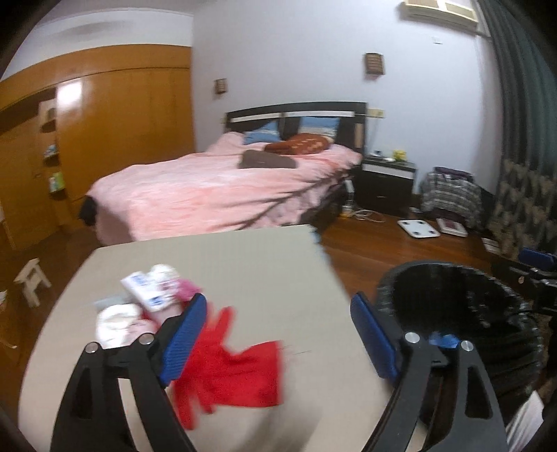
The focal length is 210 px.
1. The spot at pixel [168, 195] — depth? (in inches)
It's roughly 26.0 inches from the lens.
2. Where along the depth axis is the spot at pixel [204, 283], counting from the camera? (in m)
The camera is 0.329 metres from the spot at pixel [204, 283].
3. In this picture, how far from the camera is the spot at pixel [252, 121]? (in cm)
The camera is 240.9 centimetres from the spot at pixel [252, 121].
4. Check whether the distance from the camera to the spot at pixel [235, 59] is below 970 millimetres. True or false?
false
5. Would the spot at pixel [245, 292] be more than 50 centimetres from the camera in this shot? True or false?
false
